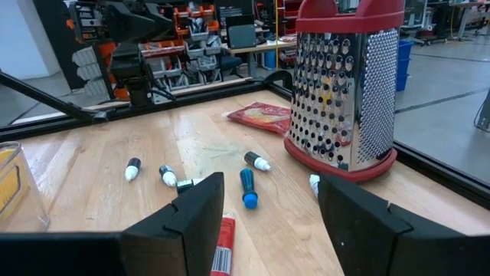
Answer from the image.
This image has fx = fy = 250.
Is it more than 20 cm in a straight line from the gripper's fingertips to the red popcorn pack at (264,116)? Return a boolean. True
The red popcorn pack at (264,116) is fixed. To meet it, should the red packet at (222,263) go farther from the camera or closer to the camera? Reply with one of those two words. Farther
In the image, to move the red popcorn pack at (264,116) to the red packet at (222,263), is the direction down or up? Down
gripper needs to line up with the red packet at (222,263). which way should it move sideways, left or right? Left
